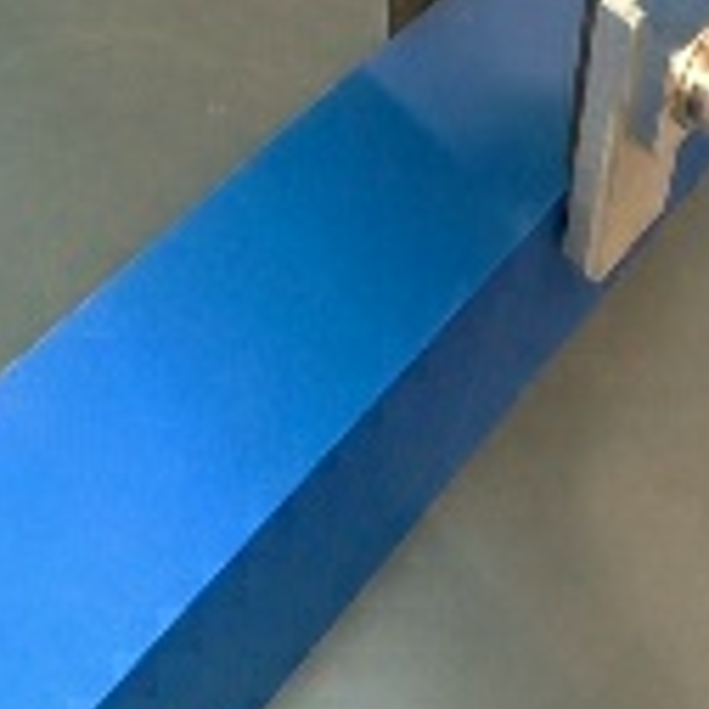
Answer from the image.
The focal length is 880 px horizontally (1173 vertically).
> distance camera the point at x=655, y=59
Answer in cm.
Approximately 11.7 cm.
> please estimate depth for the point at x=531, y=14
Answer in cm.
Approximately 16.4 cm.
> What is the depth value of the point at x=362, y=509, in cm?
Approximately 14.5 cm.
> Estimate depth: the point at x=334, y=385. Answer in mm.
Approximately 131 mm.
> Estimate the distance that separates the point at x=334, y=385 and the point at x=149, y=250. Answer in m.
Approximately 0.035 m.
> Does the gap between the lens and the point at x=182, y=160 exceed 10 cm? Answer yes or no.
Yes.
